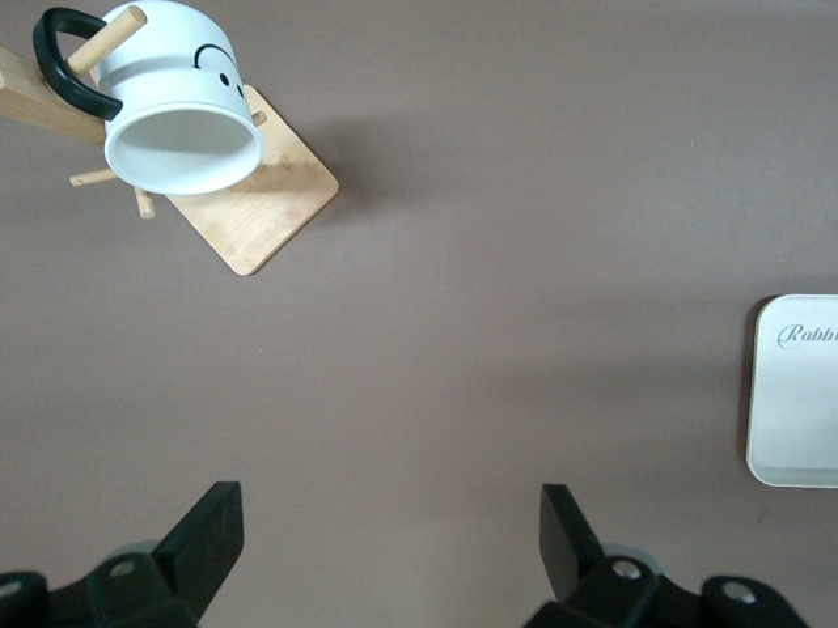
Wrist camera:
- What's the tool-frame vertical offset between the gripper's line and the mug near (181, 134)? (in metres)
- 0.173 m up
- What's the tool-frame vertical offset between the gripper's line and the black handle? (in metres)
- 0.213 m up
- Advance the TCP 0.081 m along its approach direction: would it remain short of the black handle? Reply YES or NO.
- YES
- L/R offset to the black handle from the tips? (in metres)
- 0.196 m to the left
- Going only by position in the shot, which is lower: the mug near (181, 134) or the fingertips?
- the fingertips
